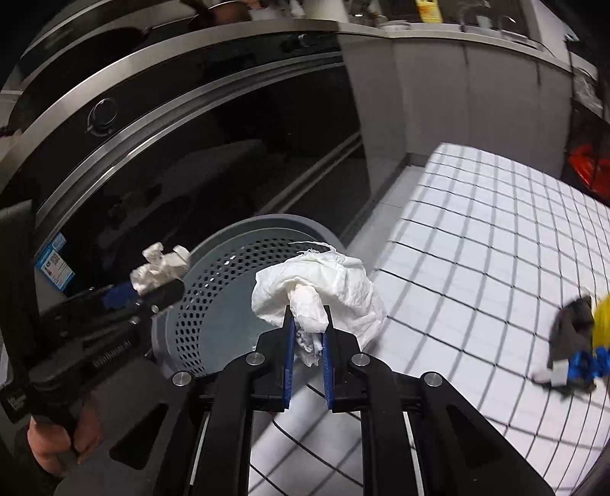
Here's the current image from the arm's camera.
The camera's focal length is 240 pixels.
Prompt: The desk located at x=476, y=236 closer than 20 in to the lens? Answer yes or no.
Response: Yes

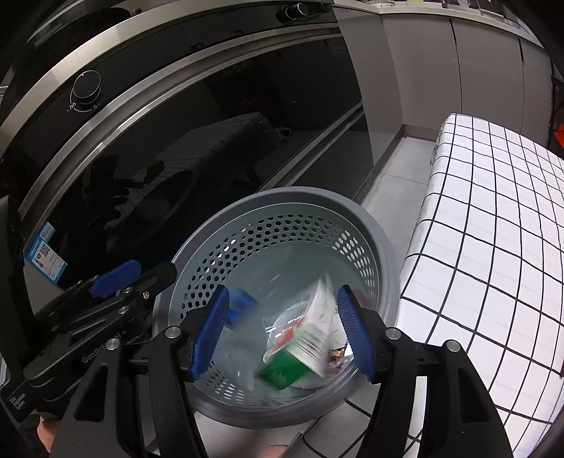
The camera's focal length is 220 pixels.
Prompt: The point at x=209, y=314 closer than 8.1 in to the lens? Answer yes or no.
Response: Yes

